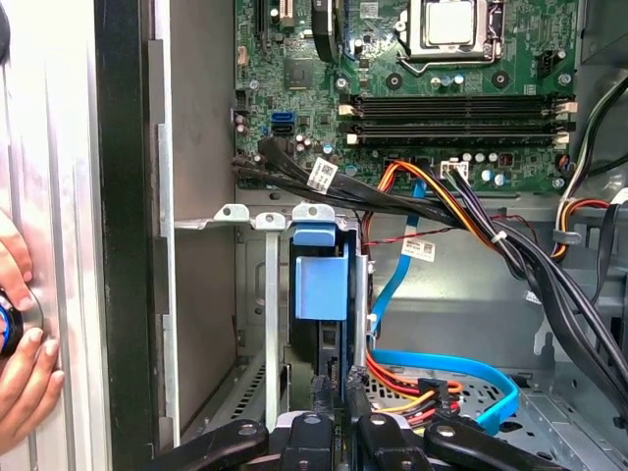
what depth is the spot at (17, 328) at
336 millimeters
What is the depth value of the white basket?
can't see any white basket
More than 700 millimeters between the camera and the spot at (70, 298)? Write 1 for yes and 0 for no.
0
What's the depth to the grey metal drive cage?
160 millimeters
